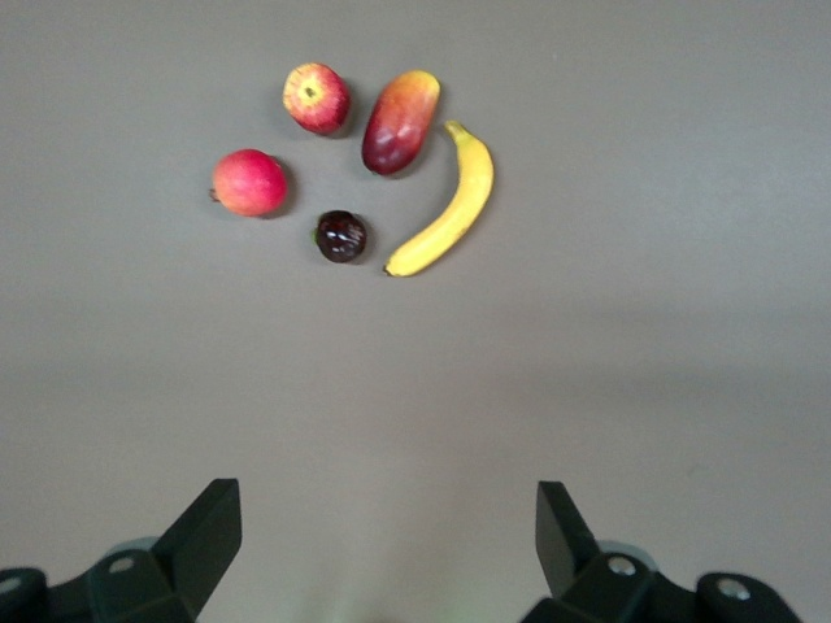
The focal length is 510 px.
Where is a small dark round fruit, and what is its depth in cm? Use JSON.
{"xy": [342, 232], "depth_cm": 56.7}
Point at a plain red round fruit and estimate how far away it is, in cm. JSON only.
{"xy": [249, 178], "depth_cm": 55.4}
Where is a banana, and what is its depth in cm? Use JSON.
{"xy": [431, 243], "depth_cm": 57.2}
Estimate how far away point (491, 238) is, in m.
0.605
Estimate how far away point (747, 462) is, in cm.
62.2
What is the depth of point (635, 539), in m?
0.648
